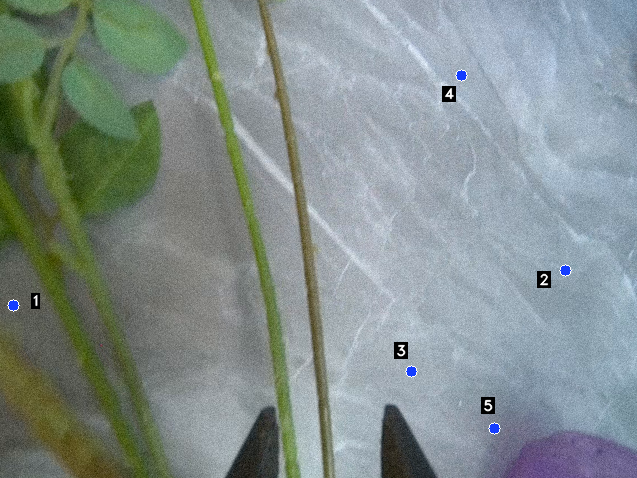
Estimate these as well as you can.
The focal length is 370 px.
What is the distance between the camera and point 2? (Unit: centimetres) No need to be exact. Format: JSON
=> {"estimate_cm": 26}
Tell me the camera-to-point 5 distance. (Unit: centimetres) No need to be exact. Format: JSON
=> {"estimate_cm": 21}
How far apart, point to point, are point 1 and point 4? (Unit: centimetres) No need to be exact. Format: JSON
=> {"estimate_cm": 27}
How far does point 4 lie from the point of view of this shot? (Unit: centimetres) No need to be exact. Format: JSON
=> {"estimate_cm": 25}
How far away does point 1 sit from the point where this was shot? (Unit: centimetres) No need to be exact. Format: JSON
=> {"estimate_cm": 13}
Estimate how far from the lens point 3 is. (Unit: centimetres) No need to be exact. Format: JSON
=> {"estimate_cm": 20}
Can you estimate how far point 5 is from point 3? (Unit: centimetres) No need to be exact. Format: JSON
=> {"estimate_cm": 6}
